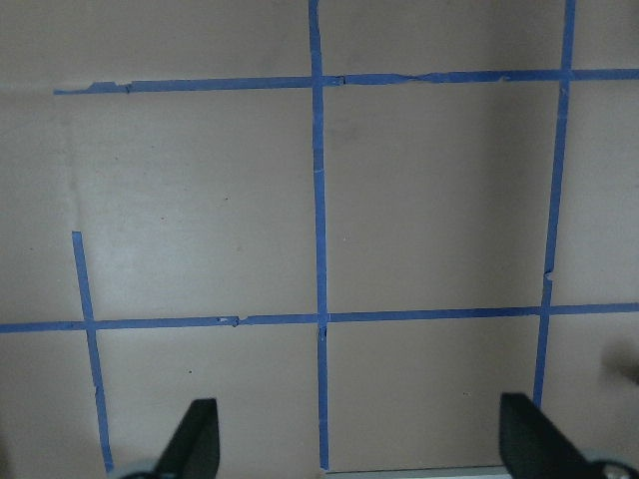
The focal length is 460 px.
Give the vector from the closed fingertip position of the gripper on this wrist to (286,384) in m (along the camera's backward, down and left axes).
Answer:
(-0.354, 0.103, 0.051)

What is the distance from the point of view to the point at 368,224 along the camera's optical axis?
0.475 metres

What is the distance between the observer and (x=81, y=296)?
486 millimetres

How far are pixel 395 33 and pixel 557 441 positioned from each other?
401 mm

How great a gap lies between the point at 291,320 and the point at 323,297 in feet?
0.143

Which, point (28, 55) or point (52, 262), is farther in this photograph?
point (52, 262)

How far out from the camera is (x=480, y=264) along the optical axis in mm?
487

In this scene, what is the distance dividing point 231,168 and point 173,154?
58 millimetres

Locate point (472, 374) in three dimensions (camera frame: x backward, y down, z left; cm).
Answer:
(-51.5, 15.0, -16.8)

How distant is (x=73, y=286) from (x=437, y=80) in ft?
1.389

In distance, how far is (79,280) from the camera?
18.99 inches

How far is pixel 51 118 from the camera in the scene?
1.462ft

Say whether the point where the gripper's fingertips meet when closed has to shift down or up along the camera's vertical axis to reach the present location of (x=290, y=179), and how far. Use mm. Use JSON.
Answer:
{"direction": "up", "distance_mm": 118}

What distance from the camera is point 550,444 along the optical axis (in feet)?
0.376

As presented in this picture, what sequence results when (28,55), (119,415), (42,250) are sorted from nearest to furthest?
(28,55) < (42,250) < (119,415)

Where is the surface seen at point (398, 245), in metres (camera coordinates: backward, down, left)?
(-0.480, 0.007, -0.080)

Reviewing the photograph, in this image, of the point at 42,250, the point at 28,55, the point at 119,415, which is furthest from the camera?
the point at 119,415

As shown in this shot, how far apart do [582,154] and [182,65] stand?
0.400 m

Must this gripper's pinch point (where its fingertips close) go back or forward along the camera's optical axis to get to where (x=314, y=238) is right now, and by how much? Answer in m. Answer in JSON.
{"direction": "forward", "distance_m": 0.317}

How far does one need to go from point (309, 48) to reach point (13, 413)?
0.508 meters

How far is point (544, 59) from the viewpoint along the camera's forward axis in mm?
441

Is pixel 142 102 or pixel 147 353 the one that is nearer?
pixel 142 102

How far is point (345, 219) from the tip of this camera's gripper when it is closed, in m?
0.323

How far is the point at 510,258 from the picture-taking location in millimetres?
486

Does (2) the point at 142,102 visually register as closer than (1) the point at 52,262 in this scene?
Yes

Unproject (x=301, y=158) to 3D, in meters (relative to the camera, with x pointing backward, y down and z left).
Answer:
(-0.459, -0.080, 0.020)

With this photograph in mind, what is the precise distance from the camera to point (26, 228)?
1.538 feet
